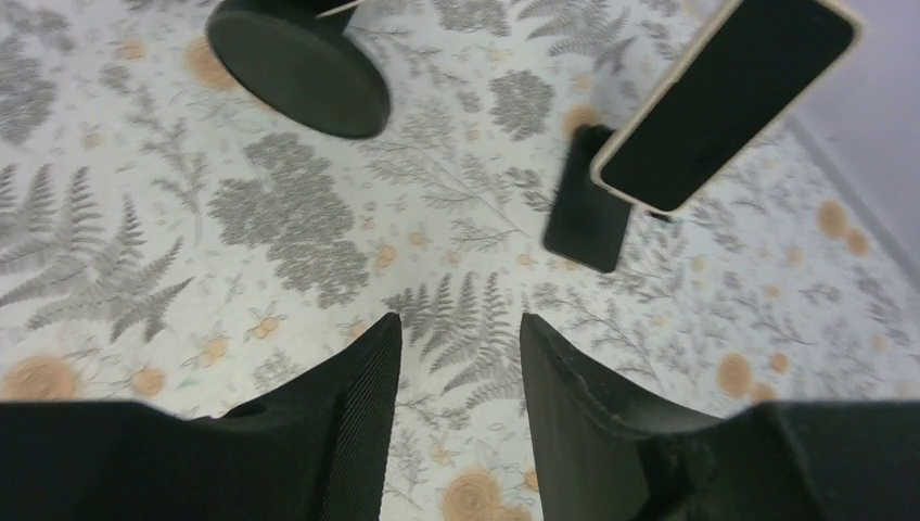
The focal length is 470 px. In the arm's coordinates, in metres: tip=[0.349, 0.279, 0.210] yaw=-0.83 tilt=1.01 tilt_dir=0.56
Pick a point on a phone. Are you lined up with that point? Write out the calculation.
Phone: pixel (768, 46)
Spot straight below the gripper: (386, 319)
Offset right in the picture ≈ 0.183 m
Offset up in the picture ≈ 0.147 m
Picture right, in the arm's axes = (cos(yaw), sin(yaw)) = (cos(-0.83), sin(-0.83)) = (0.675, -0.738)
Picture up, in the arm's axes = (-sin(yaw), cos(yaw)) = (0.738, 0.675)
Move = offset right × picture right + offset up × picture up = 0.183 × (0.675, -0.738) + 0.147 × (0.738, 0.675) = (0.232, -0.036) m
New position = tip + move = (0.349, 0.279) + (0.232, -0.036) = (0.581, 0.243) m
Length of the move = √(0.232² + (-0.036)²) = 0.235 m
Lined up (within 0.02 m)? 0.235 ≥ 0.02, so no
